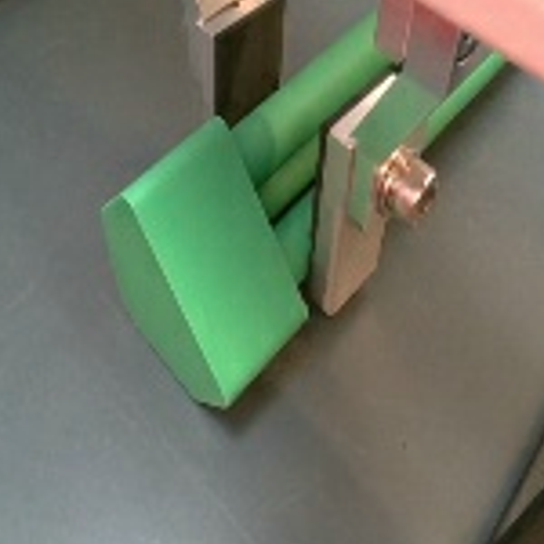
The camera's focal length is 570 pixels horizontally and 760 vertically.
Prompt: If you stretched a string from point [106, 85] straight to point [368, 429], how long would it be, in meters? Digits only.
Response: 0.120

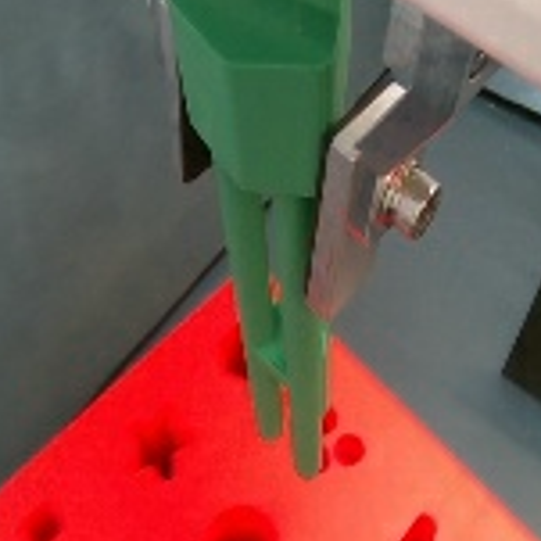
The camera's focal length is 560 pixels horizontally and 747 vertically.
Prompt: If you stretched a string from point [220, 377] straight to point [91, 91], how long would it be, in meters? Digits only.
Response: 0.180

